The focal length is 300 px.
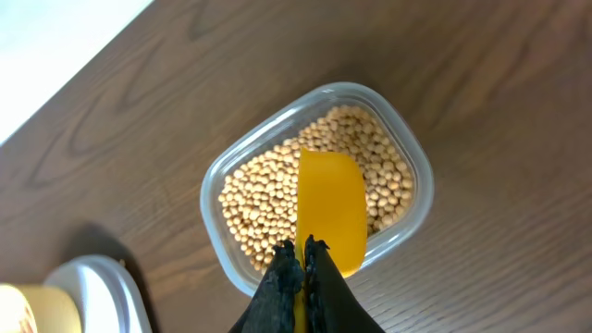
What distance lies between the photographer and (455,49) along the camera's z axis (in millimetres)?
254

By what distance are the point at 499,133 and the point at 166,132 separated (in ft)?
1.098

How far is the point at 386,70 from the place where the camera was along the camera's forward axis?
10.74 inches

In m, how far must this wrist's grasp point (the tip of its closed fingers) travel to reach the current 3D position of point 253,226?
0.147

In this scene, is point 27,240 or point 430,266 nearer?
point 430,266

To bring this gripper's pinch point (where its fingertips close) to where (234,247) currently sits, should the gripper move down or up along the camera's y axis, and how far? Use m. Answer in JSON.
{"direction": "down", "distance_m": 0.028}

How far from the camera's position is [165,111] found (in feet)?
1.191

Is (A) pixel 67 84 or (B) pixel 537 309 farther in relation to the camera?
(A) pixel 67 84

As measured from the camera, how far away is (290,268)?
8.4 centimetres

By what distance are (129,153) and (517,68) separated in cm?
41.0

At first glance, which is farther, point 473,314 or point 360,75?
point 360,75

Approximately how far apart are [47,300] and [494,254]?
39.5 centimetres

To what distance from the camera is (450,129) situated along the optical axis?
24.5cm

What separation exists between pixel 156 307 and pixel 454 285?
29.2 centimetres

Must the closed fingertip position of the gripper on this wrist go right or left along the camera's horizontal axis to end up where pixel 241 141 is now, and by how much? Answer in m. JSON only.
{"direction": "left", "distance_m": 0.039}

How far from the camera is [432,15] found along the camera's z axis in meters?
0.267

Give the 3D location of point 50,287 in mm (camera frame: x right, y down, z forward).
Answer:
(-257, 130, 315)

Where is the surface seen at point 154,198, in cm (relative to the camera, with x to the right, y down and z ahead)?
(-16.0, 3.9, 34.6)

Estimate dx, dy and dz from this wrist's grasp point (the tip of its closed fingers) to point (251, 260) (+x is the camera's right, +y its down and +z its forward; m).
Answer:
(-0.032, 0.038, 0.133)

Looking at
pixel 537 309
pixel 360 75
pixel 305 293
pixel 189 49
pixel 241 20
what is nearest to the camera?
pixel 305 293

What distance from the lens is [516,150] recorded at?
22.6cm

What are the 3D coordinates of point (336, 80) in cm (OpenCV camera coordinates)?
(4.2, -8.1, 28.9)

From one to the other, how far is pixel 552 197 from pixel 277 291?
23.7 centimetres

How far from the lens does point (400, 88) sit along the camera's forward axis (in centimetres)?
26.5

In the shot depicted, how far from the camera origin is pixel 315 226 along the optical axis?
0.118 m

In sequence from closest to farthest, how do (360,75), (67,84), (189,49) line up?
(360,75) → (189,49) → (67,84)

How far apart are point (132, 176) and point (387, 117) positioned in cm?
31.0
